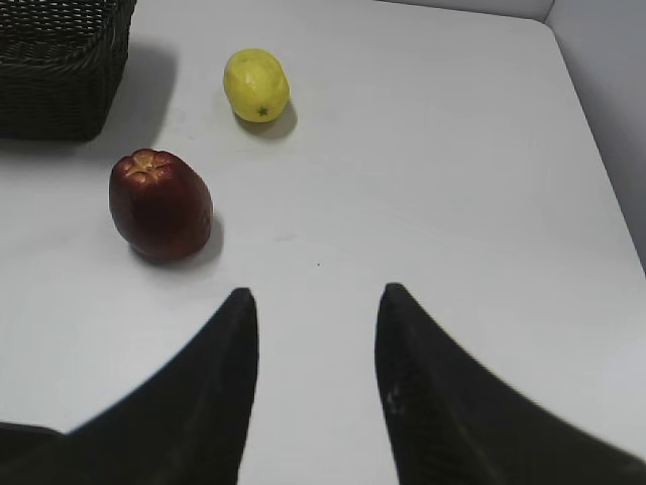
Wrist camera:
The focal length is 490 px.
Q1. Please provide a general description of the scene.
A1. A white tabletop holds a dark red, apple-like object and a smaller yellow, rounded object, with part of a dark woven container beside them. Two black gripper fingers extend into view from the bottom of the picture. Much of the right side of the table is empty.

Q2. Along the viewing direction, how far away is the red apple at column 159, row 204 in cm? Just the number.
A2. 36.7

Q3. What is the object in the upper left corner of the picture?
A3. It is a dark container with a woven texture, resembling a basket.

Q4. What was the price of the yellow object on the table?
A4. The photo cannot show its price.

